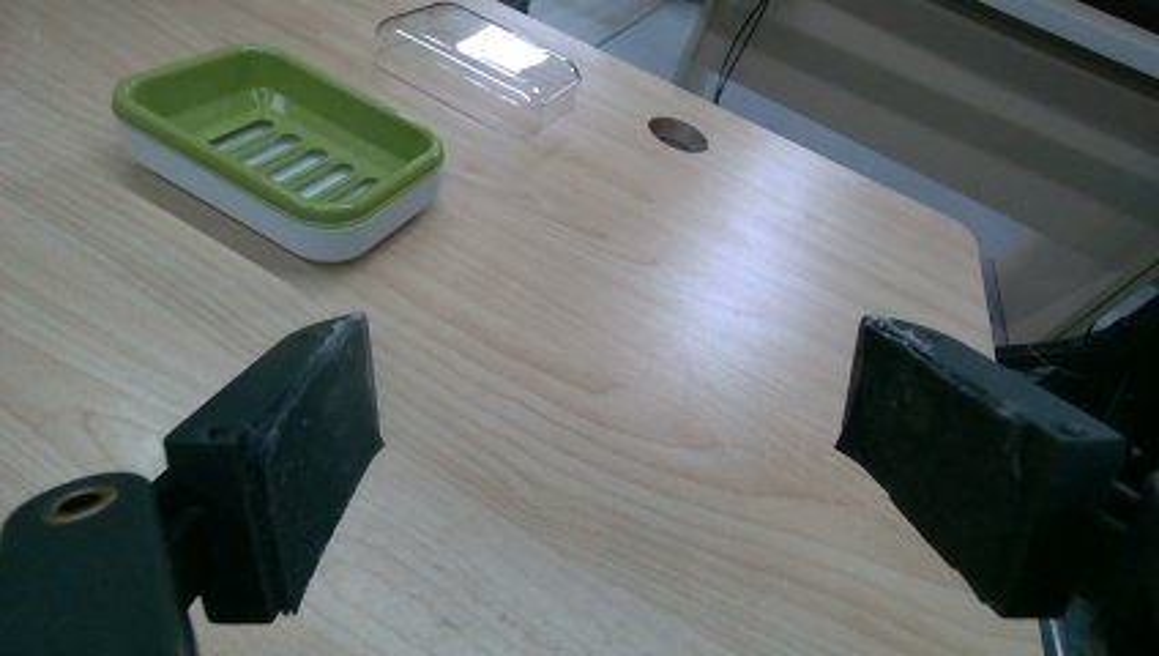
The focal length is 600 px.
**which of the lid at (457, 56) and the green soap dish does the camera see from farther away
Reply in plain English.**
The lid sits farther back.

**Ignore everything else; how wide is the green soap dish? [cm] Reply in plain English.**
About 13.3 cm, judging by the image.

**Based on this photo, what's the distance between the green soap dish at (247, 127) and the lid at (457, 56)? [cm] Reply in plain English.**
Estimated: 14.9 cm.

